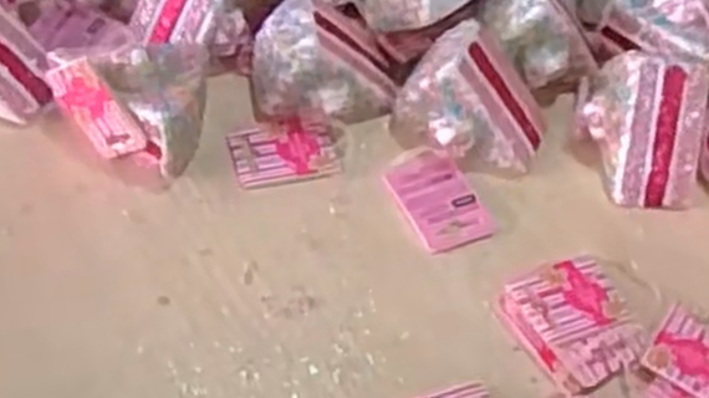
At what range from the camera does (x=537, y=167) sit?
24.72 inches

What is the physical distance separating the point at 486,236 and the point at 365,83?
0.124 m

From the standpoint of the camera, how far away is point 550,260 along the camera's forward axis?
1.892 feet

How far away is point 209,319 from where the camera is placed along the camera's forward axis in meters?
0.532

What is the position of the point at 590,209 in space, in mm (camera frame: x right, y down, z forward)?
(145, 6, 615)

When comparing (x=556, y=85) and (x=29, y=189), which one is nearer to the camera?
(x=29, y=189)

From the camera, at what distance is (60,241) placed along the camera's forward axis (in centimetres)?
55.1

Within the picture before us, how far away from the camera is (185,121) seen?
1.839 ft

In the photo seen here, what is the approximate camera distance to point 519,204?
0.605 meters

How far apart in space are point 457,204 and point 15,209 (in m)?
0.258

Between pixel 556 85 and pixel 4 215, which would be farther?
pixel 556 85

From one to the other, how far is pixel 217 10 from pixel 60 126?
12.1 centimetres

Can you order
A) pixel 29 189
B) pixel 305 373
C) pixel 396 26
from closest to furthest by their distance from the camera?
1. pixel 305 373
2. pixel 29 189
3. pixel 396 26

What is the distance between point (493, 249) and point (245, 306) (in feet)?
0.491

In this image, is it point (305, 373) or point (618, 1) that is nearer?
point (305, 373)

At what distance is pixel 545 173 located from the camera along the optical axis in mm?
626

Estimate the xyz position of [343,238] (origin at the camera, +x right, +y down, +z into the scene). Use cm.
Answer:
(-0.6, 2.3, 57.4)

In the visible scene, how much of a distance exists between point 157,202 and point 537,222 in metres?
0.228

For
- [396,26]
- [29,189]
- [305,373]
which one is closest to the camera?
[305,373]

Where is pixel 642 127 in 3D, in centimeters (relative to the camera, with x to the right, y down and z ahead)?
(17.6, -4.4, 61.0)

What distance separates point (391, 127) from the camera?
25.16 inches

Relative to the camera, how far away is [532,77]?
64.8 centimetres
